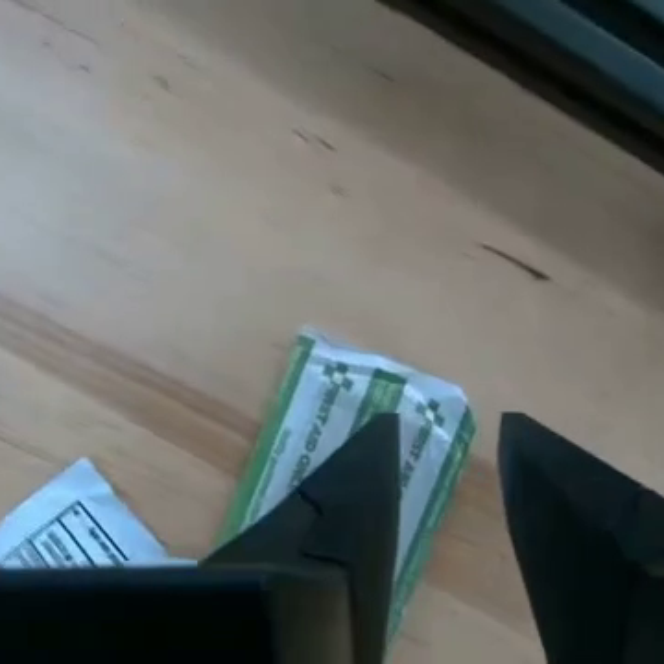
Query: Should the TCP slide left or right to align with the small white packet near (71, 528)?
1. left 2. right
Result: 1. left
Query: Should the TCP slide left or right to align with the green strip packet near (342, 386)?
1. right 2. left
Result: 2. left
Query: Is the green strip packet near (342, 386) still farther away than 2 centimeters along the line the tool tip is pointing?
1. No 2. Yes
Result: 1. No
